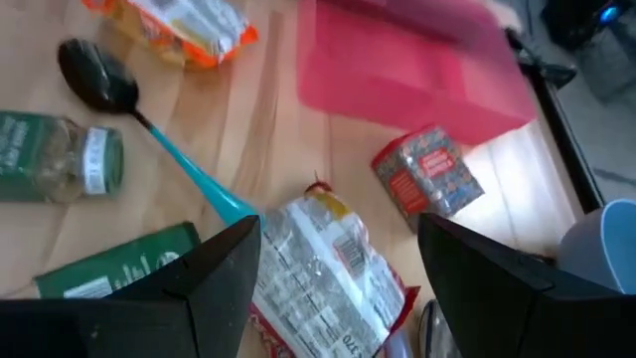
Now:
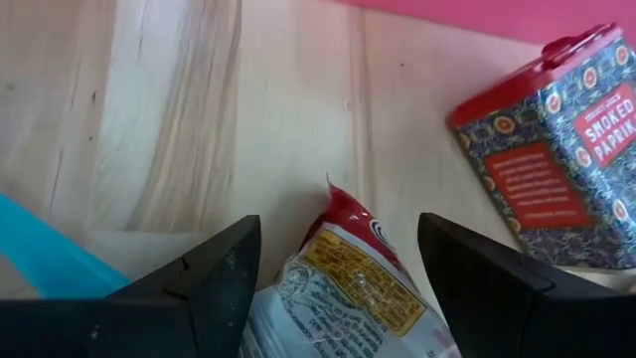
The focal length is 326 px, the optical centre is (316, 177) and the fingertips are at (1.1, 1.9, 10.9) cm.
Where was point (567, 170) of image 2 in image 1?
[415, 179]
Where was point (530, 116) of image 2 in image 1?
[397, 157]
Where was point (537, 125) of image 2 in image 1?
[400, 161]
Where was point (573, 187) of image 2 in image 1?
[418, 186]
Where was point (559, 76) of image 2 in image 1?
[408, 141]
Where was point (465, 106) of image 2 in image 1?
[377, 157]
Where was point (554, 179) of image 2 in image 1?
[412, 184]
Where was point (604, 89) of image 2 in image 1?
[432, 148]
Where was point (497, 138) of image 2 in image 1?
[390, 169]
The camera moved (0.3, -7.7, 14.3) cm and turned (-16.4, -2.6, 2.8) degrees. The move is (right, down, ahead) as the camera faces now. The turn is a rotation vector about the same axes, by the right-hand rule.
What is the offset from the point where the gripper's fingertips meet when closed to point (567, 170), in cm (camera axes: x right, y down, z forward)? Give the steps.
In image 1: (415, 179)
Lens distortion: small
Without the rotation = (415, 179) rotated by (16.4, 2.6, -2.8) degrees = (434, 77)
Shift in x = 434 - 567 = -133 px
Pixels from centre = 434 - 316 = 118 px
Depth = (focal length × move right - pixels from centre × move ahead) / shift = (326 × 0.3 - 118 × 14.3) / (-133) = (97.8 - 1687.4) / (-133) = -1589.6 / (-133) = 12.0 cm
Right of the camera ≈ 9.4 cm
Down from the camera ≈ -0.2 cm
From the fingertips = (right, down, depth) - fingertips = (9.4, -0.2, 12.0) - (1.1, 1.9, 10.9) = (8.3, -2.1, 1.1) cm
Between the fingers? no
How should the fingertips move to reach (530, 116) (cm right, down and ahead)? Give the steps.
In image 1: (397, 157)
Lens distortion: small
Without the rotation = (397, 157) rotated by (16.4, 2.6, -2.8) degrees = (415, 53)
Shift in x = 415 - 530 = -115 px
Pixels from centre = 415 - 316 = 99 px
Depth = (focal length × move right - pixels from centre × move ahead) / shift = (326 × 0.3 - 99 × 14.3) / (-115) = (97.8 - 1415.7) / (-115) = -1317.9 / (-115) = 11.5 cm
Right of the camera = (x - centre x) × depth / focal length = (530 - 316) × 11.5 / 326 = 7.5 cm
Down from the camera = (y - centre y) × depth / focal length = (116 - 177) × 11.5 / 326 = -2.2 cm
From the fingertips = (right, down, depth) - fingertips = (7.5, -2.2, 11.5) - (1.1, 1.9, 10.9) = (6.4, -4.1, 0.6) cm
Between the fingers? no
